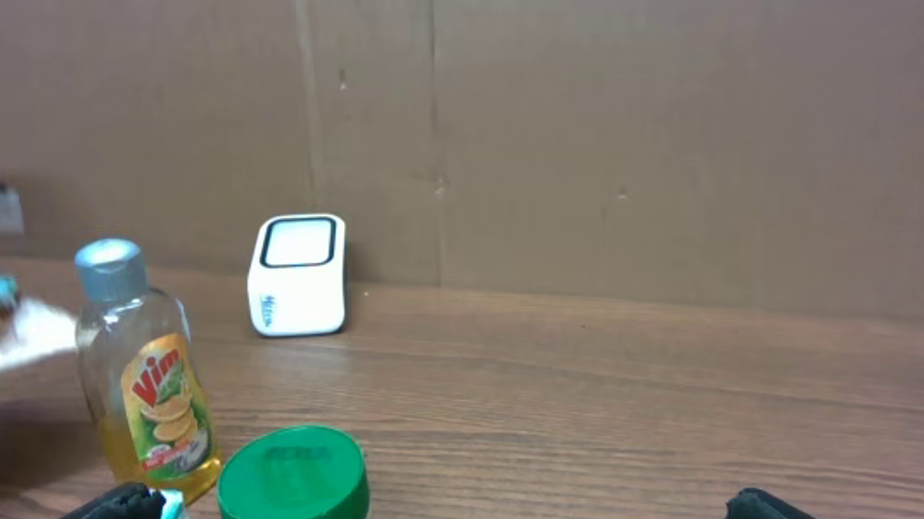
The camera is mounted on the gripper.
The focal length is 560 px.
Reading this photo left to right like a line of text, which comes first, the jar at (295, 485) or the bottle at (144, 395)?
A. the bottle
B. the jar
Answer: A. the bottle
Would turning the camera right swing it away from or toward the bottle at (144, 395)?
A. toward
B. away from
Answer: B. away from
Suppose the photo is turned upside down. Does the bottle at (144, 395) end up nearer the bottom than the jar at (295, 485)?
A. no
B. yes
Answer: B. yes
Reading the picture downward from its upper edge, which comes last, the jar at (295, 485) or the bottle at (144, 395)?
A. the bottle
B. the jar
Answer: B. the jar
